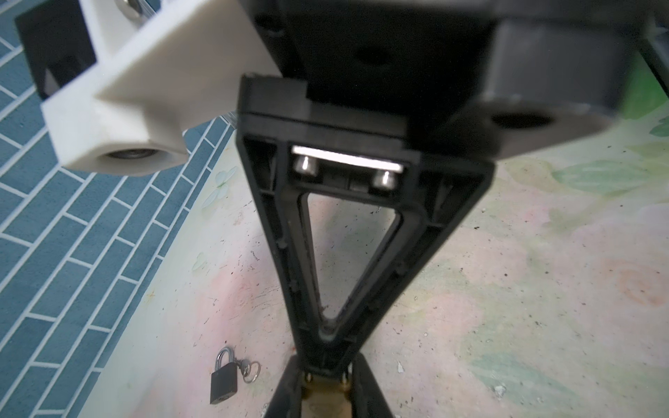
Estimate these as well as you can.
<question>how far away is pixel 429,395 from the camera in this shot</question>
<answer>Pixel 429,395 sits about 6.5in away.</answer>
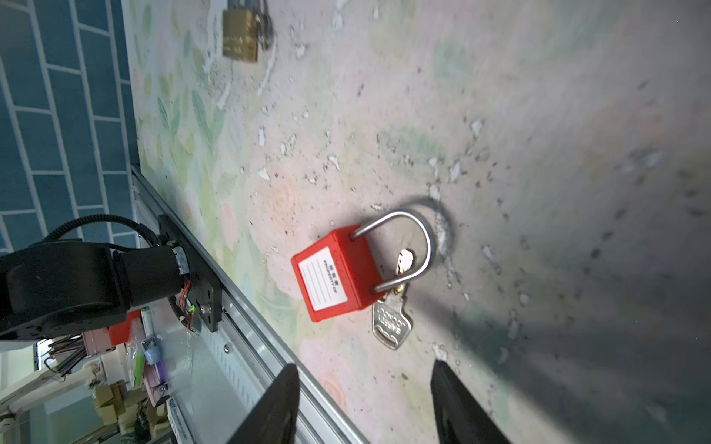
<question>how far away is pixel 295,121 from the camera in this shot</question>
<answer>Pixel 295,121 sits about 6.2in away.</answer>
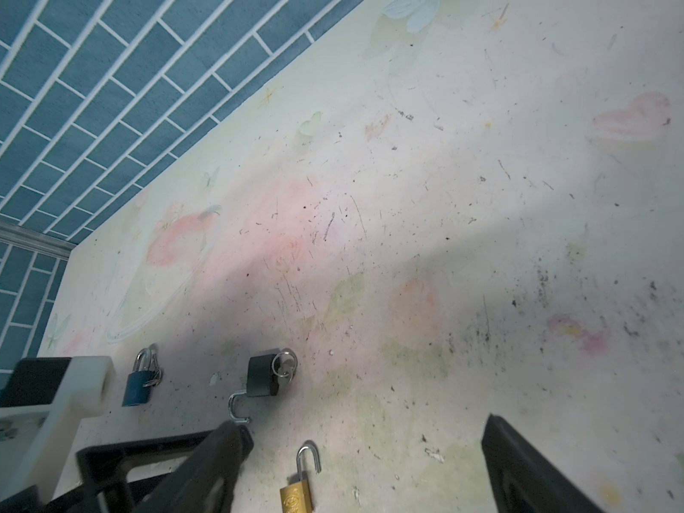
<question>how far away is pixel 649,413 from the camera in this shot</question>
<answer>Pixel 649,413 sits about 4.9in away.</answer>
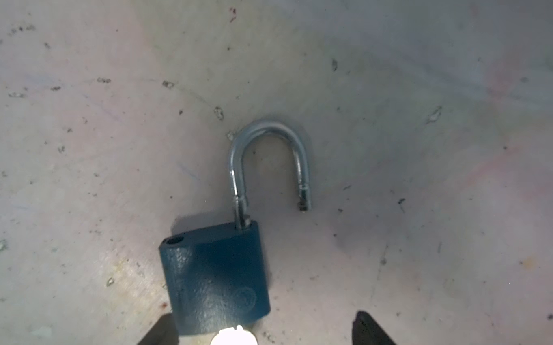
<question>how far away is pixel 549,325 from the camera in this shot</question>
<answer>Pixel 549,325 sits about 5.8in away.</answer>
